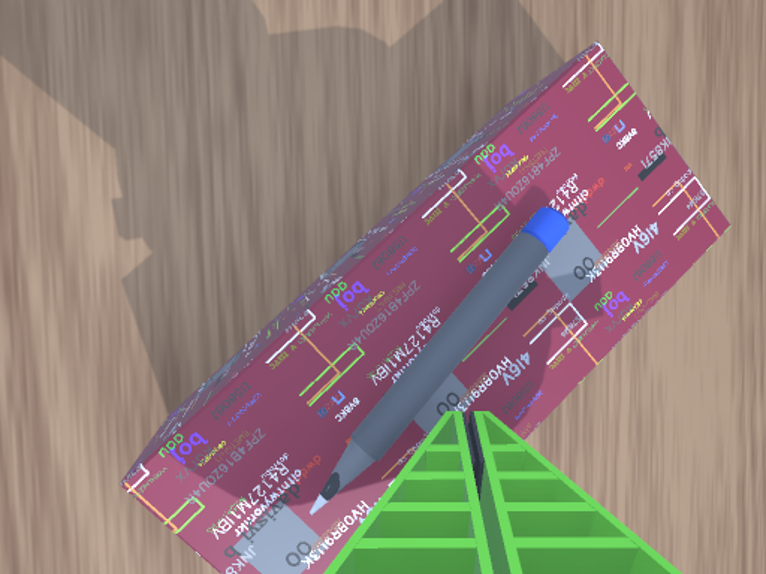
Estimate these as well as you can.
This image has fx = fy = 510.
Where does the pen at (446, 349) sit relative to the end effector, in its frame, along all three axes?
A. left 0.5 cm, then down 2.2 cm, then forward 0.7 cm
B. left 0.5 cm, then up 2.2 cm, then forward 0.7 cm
B
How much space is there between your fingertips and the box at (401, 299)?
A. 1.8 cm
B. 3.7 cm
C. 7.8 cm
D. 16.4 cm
B
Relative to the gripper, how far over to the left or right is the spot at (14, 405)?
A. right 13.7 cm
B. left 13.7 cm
B
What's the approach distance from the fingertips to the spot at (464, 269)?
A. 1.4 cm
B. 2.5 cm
B
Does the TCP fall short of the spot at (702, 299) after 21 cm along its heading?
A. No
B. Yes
A
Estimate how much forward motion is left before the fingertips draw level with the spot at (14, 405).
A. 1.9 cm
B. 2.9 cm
B
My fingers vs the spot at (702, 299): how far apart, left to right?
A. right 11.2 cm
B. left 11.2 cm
A
